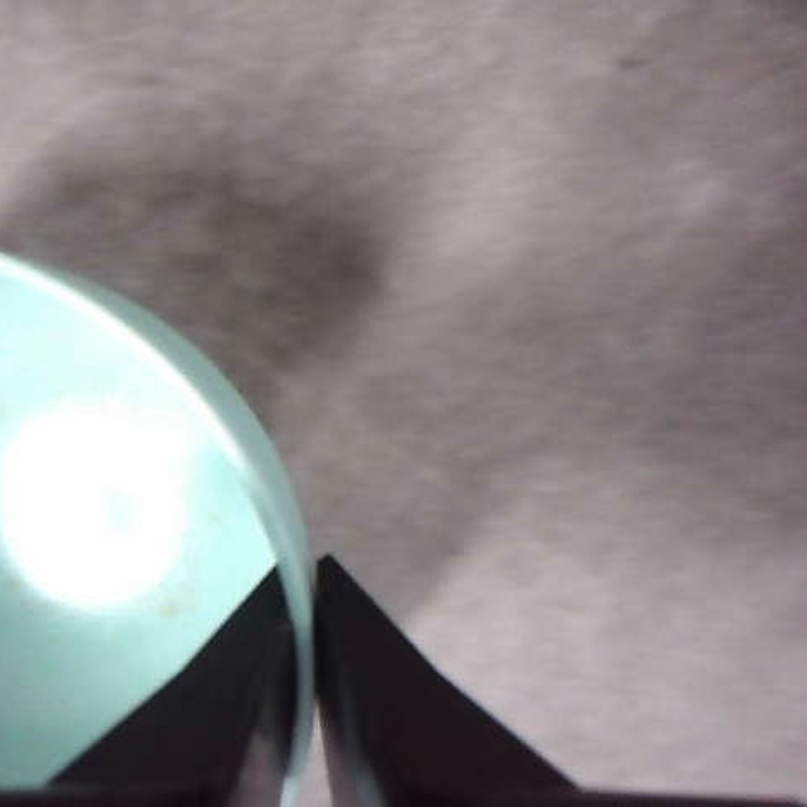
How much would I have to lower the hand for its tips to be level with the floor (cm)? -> 3.7 cm
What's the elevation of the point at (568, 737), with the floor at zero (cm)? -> 0.0 cm
